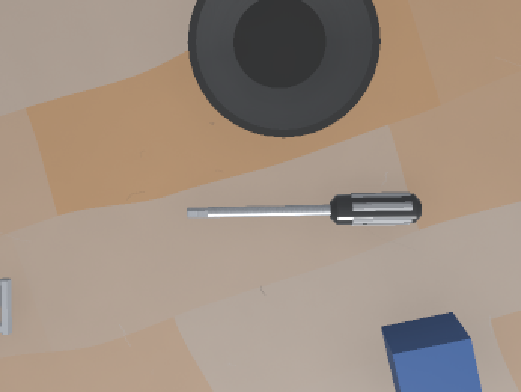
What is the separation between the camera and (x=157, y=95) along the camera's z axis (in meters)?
0.38

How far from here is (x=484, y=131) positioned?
381 millimetres

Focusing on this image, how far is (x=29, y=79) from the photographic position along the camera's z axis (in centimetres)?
37.7

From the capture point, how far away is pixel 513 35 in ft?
1.22

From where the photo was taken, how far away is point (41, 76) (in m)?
0.38

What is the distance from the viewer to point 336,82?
1.066ft

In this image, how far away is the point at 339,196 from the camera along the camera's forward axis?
0.38 metres

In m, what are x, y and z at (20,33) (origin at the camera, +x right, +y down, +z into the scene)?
(-0.115, -0.078, 0.373)

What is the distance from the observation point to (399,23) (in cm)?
37.2

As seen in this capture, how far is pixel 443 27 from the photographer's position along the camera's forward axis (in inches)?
14.64
